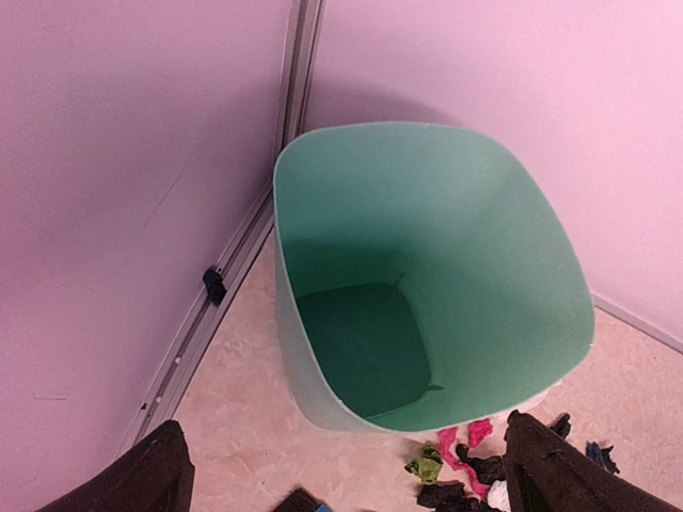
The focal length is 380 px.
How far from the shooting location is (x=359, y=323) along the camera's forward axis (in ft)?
1.523

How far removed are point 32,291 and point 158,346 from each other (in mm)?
248

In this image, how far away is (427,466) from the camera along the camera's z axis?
371 millimetres

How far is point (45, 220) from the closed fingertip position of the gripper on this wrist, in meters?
0.200

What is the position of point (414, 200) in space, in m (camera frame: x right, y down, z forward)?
(0.067, -0.053, 0.344)

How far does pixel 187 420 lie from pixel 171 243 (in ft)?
0.648

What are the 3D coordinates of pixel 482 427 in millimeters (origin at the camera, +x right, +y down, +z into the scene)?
(175, 212, 415)

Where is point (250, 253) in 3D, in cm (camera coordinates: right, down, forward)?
(-12.4, -0.5, 49.7)

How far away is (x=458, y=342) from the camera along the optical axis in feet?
1.290

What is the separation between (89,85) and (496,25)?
0.366m

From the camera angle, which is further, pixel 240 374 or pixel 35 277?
pixel 240 374

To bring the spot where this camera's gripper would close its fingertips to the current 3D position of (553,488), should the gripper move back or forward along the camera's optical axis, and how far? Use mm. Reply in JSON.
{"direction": "back", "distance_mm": 27}

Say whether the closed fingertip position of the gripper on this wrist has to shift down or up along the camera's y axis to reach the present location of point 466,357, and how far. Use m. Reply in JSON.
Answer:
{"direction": "down", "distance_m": 0.055}

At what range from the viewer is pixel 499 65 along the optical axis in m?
0.351

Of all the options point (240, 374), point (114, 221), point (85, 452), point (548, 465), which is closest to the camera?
point (548, 465)

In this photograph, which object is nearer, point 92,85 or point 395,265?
point 92,85

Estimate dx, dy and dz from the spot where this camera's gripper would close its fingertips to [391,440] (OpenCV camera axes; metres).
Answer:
(0.056, 0.164, 0.310)

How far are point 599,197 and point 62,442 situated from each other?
672 mm

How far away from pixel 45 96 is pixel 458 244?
365 mm

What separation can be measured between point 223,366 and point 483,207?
0.328m

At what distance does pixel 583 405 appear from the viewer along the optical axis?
1.526 feet

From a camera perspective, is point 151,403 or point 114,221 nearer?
point 114,221

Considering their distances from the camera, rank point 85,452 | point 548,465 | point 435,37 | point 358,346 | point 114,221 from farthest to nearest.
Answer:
point 358,346, point 435,37, point 85,452, point 114,221, point 548,465

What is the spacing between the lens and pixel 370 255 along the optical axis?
0.425 m

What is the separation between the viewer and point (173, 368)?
17.17 inches

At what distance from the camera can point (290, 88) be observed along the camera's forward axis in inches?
17.66

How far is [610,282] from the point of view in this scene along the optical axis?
0.547m
